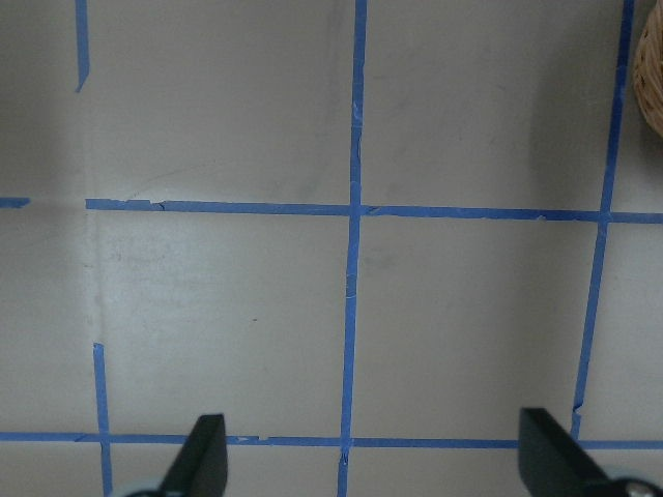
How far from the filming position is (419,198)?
445mm

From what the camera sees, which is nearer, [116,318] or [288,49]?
[288,49]

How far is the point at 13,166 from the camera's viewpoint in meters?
0.434

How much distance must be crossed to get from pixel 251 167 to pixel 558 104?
0.283 m

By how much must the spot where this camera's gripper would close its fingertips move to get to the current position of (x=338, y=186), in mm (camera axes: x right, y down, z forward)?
(-8, -114, 282)

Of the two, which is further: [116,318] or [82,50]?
[116,318]

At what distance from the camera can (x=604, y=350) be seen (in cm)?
47.8

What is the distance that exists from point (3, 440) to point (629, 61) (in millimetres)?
702

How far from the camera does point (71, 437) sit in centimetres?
48.5

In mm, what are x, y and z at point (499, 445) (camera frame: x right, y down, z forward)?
(170, 203, 494)

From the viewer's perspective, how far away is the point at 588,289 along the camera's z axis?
0.465 metres

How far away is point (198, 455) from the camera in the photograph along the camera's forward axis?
12.0 centimetres

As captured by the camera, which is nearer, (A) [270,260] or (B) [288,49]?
(B) [288,49]

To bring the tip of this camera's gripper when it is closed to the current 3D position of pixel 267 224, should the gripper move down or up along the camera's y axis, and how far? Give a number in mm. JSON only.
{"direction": "up", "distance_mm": 80}

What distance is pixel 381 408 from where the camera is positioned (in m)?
0.485

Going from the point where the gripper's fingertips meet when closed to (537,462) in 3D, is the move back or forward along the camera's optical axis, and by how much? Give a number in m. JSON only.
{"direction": "back", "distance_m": 0.028}

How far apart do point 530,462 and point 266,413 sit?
383 millimetres

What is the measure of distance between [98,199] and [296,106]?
7.87 inches

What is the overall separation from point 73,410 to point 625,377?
0.555 m

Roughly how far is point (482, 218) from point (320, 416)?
0.251 metres

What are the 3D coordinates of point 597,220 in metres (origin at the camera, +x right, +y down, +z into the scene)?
(0.248, -0.027, 0.453)

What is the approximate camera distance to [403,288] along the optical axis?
0.461 m

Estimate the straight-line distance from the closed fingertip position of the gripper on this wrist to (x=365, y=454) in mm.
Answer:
368

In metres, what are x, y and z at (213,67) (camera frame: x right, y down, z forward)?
(-0.105, -0.158, 0.421)

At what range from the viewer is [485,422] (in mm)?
490
